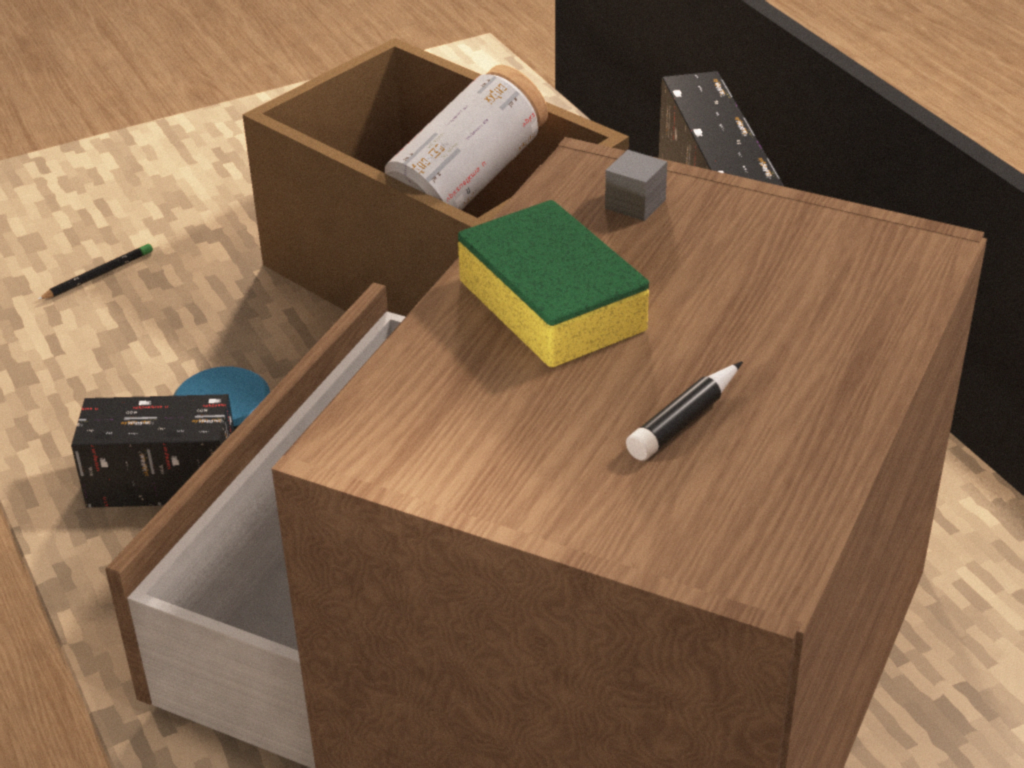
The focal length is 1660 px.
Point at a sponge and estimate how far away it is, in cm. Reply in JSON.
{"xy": [553, 282], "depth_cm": 101.1}
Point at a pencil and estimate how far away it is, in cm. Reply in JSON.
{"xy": [97, 271], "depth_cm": 163.5}
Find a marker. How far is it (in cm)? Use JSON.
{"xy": [679, 413], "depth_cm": 94.8}
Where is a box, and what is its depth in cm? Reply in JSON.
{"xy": [146, 445], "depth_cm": 133.7}
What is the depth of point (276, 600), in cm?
127.1
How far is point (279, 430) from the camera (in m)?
1.262
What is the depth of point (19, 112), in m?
3.682
